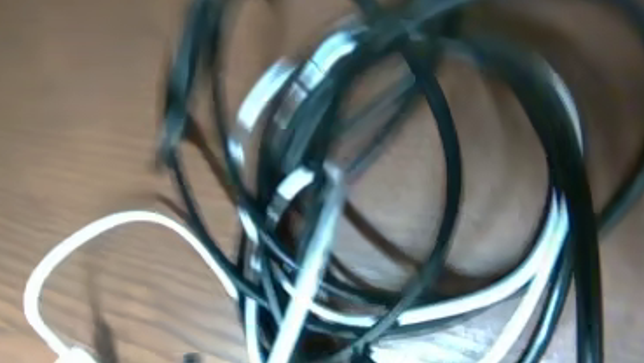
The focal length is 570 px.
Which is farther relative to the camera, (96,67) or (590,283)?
(96,67)

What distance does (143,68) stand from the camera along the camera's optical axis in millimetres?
228

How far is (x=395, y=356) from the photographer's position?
0.610 ft

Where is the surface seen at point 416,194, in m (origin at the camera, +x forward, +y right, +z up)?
(0.183, 0.029, -0.004)

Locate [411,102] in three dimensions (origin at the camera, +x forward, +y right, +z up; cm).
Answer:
(18.4, 2.7, 2.5)

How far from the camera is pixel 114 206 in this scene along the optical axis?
0.24 metres

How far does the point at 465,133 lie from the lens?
0.18 m

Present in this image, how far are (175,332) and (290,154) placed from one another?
0.09 metres

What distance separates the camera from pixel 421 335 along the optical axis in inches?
7.18

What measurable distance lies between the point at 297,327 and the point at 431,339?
0.04 meters

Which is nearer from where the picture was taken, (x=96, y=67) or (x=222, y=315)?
(x=222, y=315)

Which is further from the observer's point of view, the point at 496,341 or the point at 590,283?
the point at 496,341

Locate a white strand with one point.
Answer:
(302, 280)

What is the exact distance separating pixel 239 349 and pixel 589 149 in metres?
0.14

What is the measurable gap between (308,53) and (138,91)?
7.7 centimetres

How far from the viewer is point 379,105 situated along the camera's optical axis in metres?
0.19

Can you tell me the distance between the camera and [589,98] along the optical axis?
16.4 cm

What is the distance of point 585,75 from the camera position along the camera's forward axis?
0.16 m
